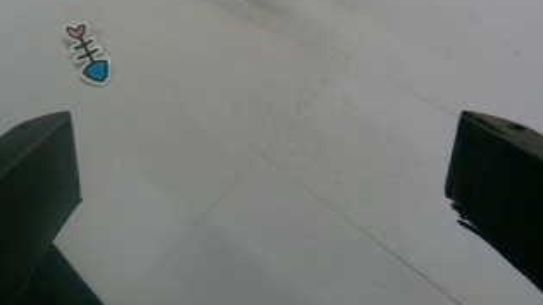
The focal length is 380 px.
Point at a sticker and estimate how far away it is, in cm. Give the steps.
Pixel: (87, 52)
Edges: (75, 60), (101, 50)
Size in the image = sqrt((101 - 75)^2 + (60 - 50)^2) = 28 px
Actual size ≈ 1.9 cm
Depth = focal length * actual size / size in the image = 380 * 1.9 / 28 = 25.8 cm
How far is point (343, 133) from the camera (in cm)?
21.7
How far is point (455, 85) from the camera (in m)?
0.231
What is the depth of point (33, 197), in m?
0.070
